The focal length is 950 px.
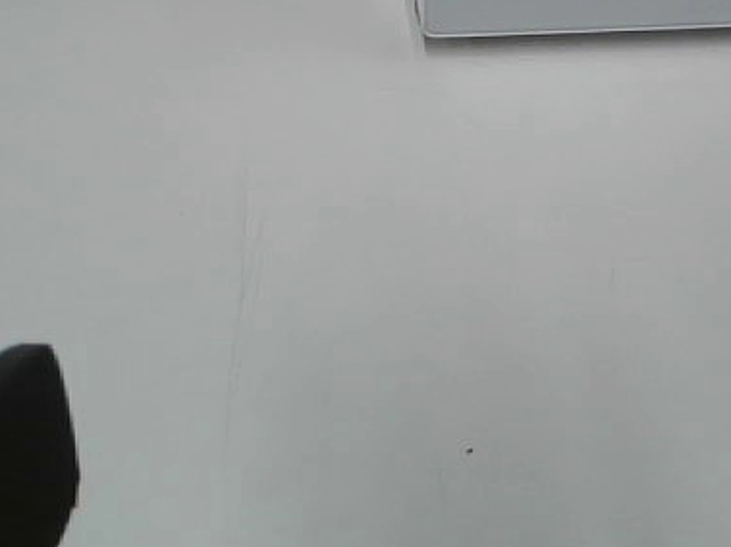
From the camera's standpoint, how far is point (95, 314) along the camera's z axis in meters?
0.435

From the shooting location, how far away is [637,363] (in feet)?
1.334

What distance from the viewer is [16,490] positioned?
0.373 feet

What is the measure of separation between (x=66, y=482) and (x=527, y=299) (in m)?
0.321

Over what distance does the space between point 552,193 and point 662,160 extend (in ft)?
0.205

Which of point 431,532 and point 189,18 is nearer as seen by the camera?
point 431,532

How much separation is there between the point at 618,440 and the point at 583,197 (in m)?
0.127

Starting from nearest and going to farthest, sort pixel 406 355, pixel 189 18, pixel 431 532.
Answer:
1. pixel 431 532
2. pixel 406 355
3. pixel 189 18

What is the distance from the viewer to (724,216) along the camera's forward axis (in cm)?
45.0

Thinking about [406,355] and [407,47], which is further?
[407,47]

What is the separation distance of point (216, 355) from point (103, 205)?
0.106 metres

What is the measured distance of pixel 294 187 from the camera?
18.64 inches

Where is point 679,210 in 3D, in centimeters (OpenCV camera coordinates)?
(15.3, -3.0, 45.3)

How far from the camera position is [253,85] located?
0.517m

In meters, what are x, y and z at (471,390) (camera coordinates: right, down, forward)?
(0.044, 0.048, 0.403)

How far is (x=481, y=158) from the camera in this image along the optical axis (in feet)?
1.572

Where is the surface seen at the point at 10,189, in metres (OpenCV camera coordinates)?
(-0.171, -0.042, 0.480)

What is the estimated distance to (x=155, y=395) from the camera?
410 millimetres

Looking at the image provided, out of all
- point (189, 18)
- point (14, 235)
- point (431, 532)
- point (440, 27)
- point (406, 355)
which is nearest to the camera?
point (431, 532)

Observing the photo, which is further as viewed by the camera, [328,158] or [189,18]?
[189,18]

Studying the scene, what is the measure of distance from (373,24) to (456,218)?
0.502ft

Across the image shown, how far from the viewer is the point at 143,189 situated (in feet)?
1.564

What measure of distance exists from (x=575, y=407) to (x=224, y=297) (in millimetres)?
161
